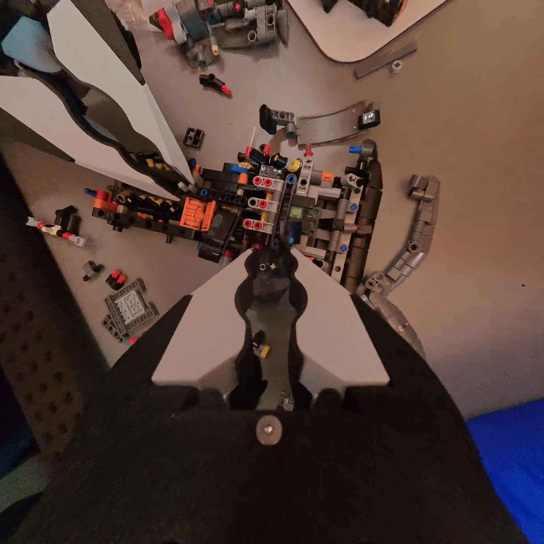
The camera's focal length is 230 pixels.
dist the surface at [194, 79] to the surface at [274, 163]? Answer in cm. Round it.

14 cm

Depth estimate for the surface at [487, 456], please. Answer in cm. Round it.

14 cm

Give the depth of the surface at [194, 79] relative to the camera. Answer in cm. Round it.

22 cm

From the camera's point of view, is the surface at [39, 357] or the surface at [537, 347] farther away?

the surface at [39, 357]

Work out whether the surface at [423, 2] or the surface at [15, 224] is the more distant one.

the surface at [15, 224]

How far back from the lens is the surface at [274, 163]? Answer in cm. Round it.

17 cm

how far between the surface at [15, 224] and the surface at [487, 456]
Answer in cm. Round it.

43 cm

